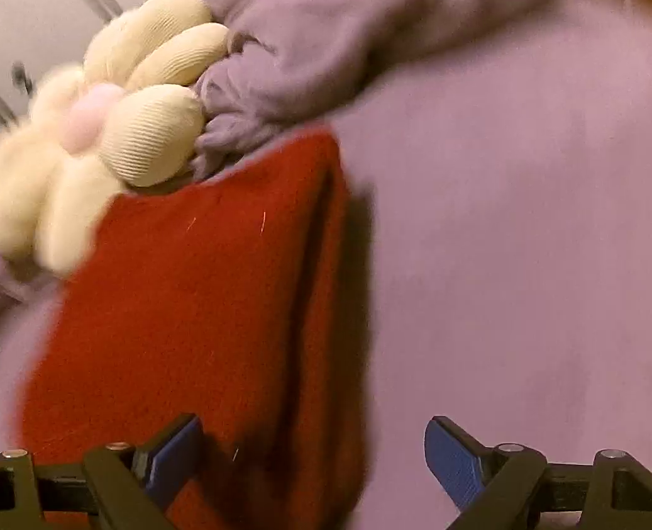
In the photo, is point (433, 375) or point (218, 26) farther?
point (218, 26)

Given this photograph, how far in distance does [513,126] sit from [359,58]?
0.208 meters

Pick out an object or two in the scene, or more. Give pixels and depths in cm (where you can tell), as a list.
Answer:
- garment [210,316]
- cream flower-shaped pillow [103,140]: 60.7 cm
- rumpled purple blanket [354,39]: 41.6 cm

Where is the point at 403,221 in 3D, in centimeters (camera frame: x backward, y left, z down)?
(-27.7, -4.6, -2.6)

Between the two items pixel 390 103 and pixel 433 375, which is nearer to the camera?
pixel 433 375

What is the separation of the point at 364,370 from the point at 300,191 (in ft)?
0.293

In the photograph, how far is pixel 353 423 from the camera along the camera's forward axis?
7.69 inches

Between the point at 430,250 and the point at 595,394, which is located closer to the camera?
the point at 595,394

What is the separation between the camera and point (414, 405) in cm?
18.8

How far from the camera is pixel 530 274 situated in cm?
19.9

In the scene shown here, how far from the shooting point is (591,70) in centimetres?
27.6

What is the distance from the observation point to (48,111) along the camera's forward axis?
2.370ft

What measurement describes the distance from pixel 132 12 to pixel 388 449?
2.935 feet

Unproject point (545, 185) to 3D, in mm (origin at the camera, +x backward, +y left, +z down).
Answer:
(-231, -117, -45)

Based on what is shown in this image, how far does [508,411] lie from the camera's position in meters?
0.161

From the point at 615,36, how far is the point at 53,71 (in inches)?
92.36

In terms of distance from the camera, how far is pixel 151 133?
54.5 centimetres

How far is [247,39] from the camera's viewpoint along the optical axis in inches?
21.62
